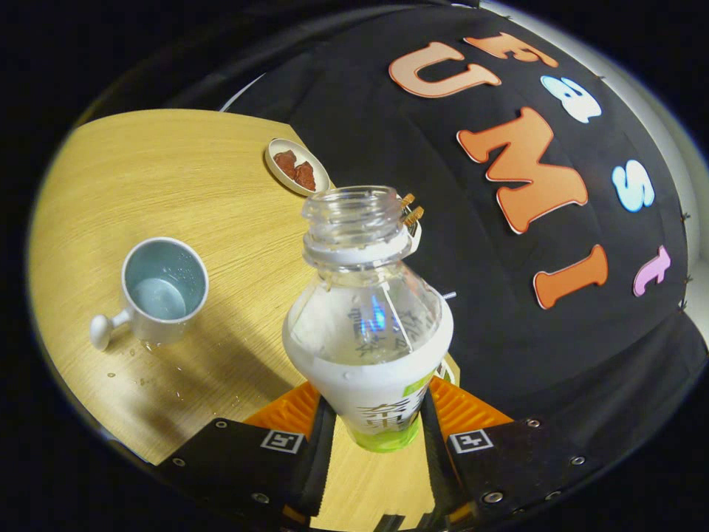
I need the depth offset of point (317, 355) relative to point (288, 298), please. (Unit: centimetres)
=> -29.3
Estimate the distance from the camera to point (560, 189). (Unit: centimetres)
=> 44.8
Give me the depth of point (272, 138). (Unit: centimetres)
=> 63.9
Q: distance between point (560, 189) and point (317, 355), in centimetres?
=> 73.5
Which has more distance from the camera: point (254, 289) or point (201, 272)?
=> point (254, 289)
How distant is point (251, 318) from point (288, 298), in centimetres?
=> 8.4
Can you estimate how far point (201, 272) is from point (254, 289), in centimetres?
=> 14.4
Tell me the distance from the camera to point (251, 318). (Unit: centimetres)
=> 29.0
